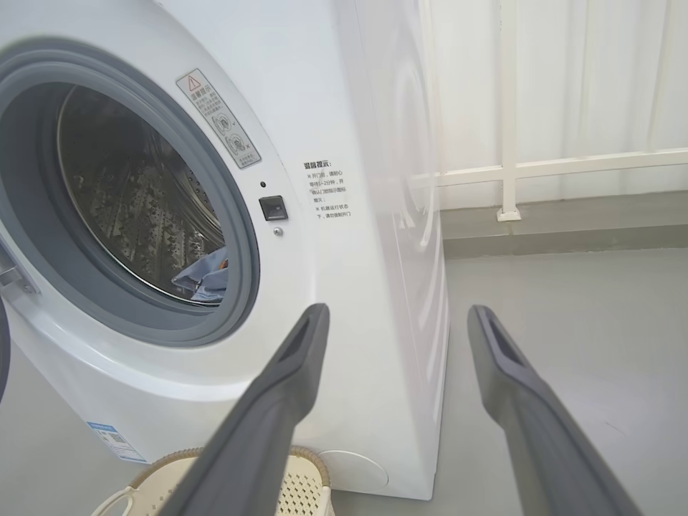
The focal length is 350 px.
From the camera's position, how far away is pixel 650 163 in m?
0.839

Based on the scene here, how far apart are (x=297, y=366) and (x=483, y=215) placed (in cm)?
110.5

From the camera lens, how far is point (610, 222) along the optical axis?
2.907 feet

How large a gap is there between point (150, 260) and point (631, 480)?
772 mm

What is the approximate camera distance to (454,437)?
1.813 feet

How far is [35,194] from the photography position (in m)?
0.437

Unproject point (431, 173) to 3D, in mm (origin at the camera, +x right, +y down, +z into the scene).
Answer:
(148, -142, 580)

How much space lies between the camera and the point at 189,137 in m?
0.303

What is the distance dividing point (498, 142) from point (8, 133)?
101.1cm

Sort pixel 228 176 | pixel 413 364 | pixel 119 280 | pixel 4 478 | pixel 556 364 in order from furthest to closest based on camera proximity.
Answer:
pixel 4 478 → pixel 556 364 → pixel 119 280 → pixel 413 364 → pixel 228 176

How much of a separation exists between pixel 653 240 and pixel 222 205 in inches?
42.21

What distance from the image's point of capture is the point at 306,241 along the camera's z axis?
31.6cm

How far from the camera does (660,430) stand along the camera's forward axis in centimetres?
46.2

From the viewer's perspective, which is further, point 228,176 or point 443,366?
point 443,366

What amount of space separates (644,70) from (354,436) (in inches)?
42.38

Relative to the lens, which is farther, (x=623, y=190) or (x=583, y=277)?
(x=623, y=190)

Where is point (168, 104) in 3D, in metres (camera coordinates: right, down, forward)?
(-0.142, -0.124, 0.296)

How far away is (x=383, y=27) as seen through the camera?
31.4 centimetres

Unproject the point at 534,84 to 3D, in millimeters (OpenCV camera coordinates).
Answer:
(507, -464, 871)

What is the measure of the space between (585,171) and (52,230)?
1.139 m

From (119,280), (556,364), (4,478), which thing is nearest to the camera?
(119,280)

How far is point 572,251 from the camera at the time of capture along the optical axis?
3.007 feet

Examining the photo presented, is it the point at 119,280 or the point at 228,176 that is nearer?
the point at 228,176
